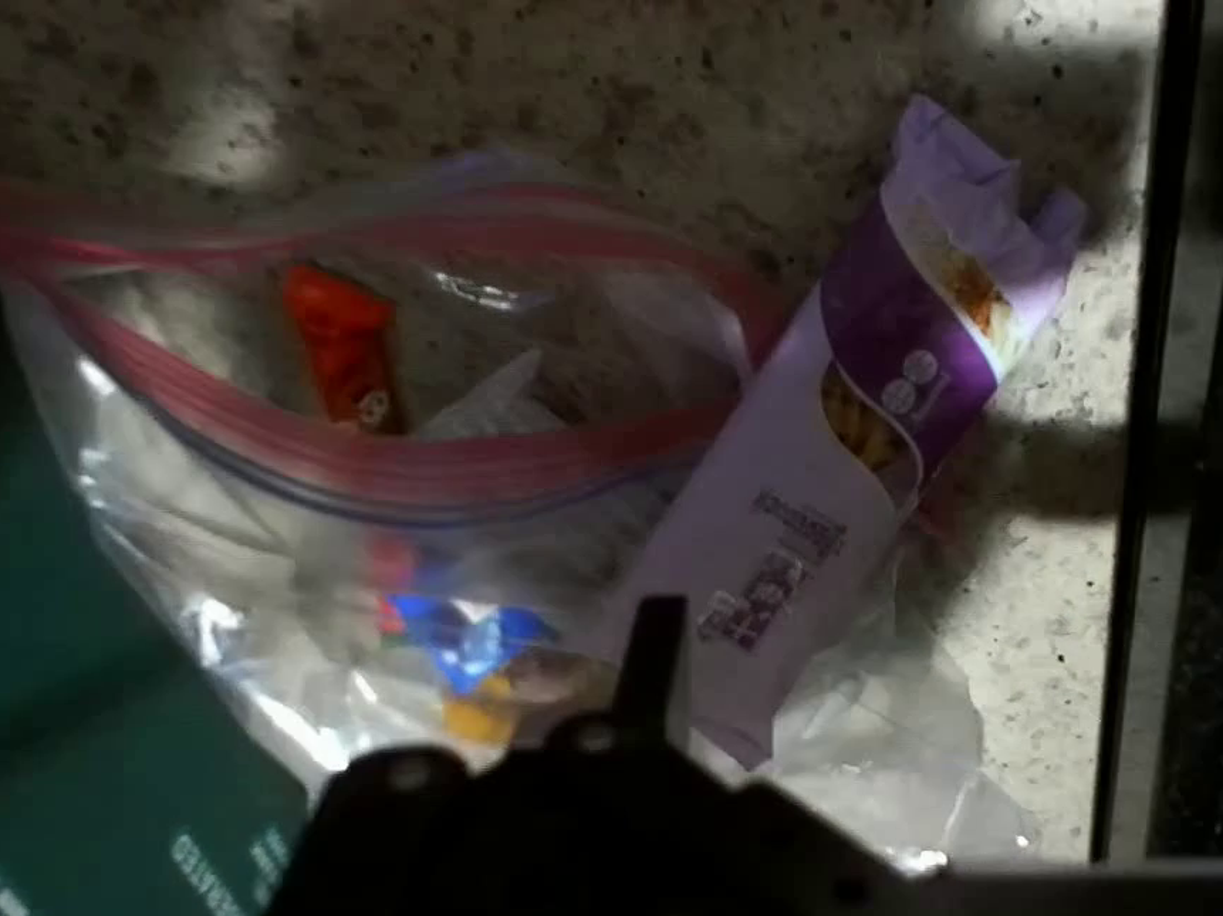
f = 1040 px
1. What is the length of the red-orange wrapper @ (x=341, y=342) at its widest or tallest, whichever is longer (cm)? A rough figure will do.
That's around 4 cm.
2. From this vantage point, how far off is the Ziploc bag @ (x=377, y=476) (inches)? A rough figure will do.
Around 11 in.
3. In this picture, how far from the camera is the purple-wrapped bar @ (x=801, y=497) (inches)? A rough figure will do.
9 in, roughly.
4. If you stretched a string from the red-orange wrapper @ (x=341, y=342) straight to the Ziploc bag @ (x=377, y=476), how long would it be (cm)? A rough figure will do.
About 4 cm, straight-line.
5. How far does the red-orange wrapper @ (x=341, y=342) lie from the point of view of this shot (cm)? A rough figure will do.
I'd estimate 27 cm.
